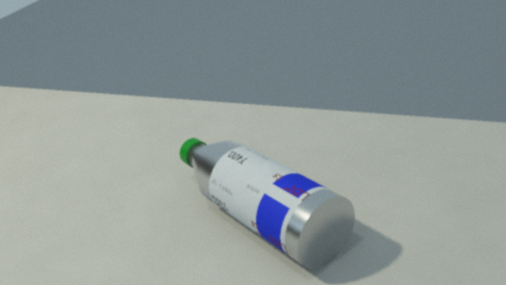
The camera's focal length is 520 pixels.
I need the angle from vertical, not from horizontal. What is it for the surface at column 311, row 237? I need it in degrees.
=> 0 degrees
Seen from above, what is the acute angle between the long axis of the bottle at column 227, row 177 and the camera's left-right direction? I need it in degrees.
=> 51 degrees
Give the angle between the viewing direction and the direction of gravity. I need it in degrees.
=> 59 degrees
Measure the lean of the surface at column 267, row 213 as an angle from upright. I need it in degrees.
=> 34 degrees
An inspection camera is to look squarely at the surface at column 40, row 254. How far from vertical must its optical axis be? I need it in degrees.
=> 0 degrees
